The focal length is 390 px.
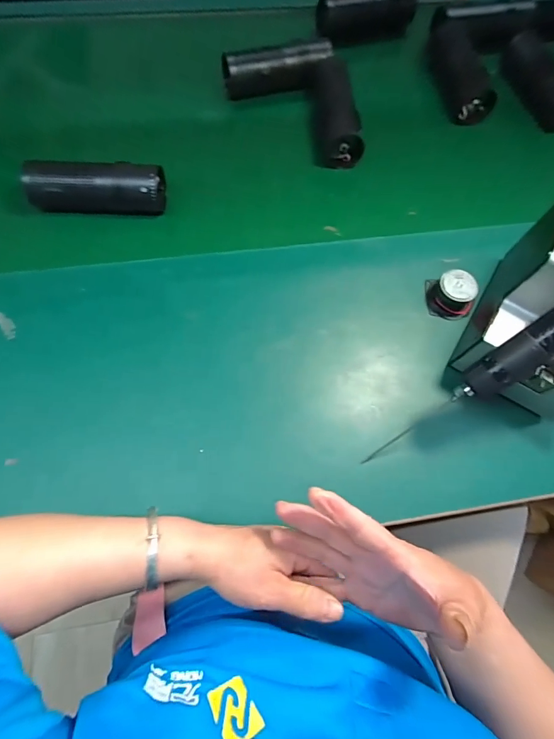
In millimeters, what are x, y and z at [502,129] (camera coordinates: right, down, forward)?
(386, -412, 661)

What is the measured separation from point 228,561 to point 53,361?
319mm

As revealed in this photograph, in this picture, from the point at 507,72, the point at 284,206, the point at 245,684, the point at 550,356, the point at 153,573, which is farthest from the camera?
the point at 507,72

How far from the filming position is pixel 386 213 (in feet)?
1.731

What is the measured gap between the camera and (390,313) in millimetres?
480

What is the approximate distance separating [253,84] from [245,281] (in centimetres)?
34.1

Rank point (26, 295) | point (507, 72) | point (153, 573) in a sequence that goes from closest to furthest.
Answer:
point (153, 573) → point (26, 295) → point (507, 72)

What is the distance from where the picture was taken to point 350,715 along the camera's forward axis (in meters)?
0.215

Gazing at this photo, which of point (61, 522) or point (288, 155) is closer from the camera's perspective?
point (61, 522)

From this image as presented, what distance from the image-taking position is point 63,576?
0.830 ft

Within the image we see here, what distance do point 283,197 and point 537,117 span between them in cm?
43.8

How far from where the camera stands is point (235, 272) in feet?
1.572

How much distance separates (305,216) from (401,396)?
0.912ft

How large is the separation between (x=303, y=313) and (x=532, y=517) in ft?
3.052

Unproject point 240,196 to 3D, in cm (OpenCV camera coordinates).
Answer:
(-5.2, -24.9, 55.4)

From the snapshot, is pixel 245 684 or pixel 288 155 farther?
pixel 288 155

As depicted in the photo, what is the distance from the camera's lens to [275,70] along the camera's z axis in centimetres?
57.2

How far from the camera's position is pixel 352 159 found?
0.552 m

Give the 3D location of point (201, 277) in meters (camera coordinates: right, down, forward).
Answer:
(-0.094, -0.114, 0.475)

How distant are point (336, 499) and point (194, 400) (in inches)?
9.40

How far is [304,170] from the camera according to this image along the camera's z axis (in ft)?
1.828

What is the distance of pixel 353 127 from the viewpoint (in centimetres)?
53.1

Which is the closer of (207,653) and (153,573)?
(207,653)
